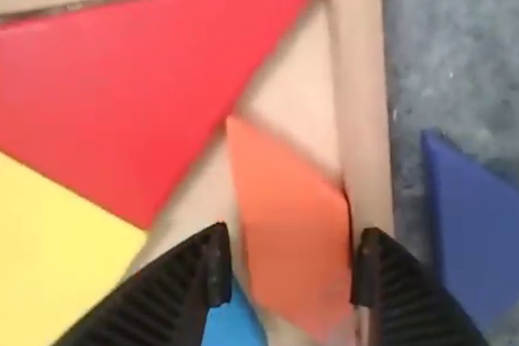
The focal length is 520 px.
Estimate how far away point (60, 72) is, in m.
0.116
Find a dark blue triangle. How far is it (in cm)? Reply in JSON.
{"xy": [486, 229], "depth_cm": 13.1}
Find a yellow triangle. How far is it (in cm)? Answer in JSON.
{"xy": [9, 253], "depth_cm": 13.5}
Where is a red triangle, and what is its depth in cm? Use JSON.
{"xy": [111, 102], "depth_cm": 11.9}
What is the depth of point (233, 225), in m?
0.138
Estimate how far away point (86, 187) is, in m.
0.127
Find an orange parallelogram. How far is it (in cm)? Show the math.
Position in the image: (291, 216)
Edges: (242, 237), (349, 221)
Apparent span = √((349 − 242)² + (237 − 221)²) = 108 px
True span ≈ 2.8 cm
Distance from the camera = focal length × true span / apparent span = 520 × 2.8 / 108 = 13.5 cm
